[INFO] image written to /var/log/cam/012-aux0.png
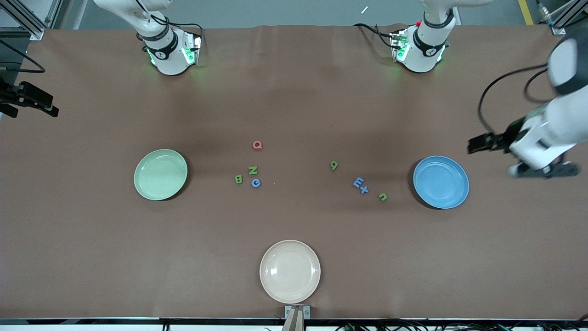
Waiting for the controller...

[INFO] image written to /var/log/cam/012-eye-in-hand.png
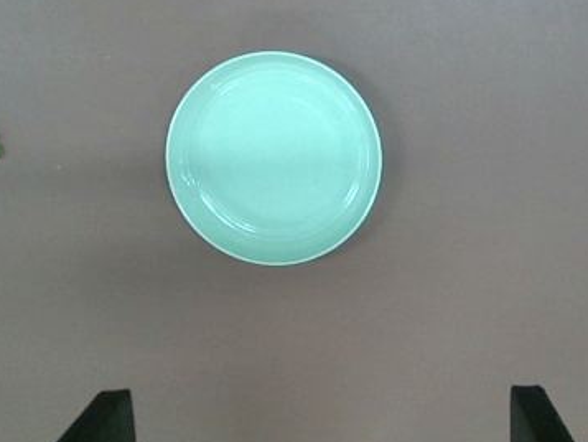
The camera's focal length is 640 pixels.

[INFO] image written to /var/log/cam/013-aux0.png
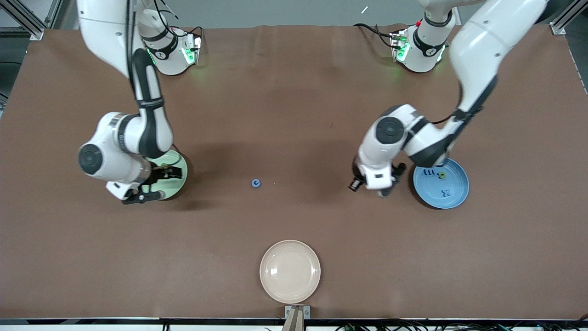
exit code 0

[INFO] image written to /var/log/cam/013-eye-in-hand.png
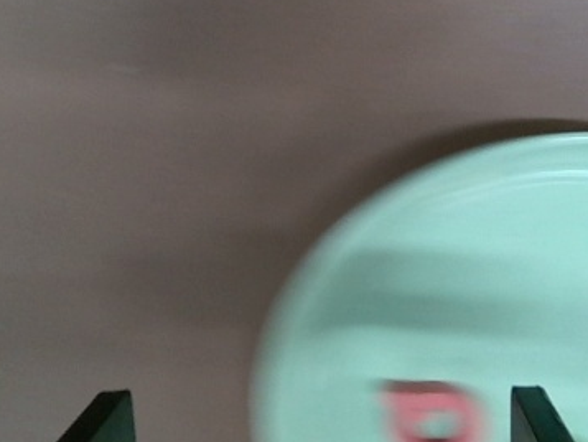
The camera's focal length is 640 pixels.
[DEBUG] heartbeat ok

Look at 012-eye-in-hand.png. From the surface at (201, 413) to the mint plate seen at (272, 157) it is 278mm.
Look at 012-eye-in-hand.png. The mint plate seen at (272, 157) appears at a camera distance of 609mm.
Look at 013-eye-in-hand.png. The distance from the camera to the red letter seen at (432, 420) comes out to 229mm.
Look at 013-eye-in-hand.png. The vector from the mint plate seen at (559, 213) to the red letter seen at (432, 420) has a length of 87mm.
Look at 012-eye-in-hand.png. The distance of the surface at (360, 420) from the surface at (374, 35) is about 385mm.
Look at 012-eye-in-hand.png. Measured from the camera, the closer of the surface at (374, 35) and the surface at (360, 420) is the surface at (374, 35).
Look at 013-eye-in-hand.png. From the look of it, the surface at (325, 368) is 226mm from the camera.
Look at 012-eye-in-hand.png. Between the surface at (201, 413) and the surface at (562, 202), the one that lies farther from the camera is the surface at (201, 413).
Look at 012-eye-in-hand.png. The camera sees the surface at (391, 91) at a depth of 584mm.
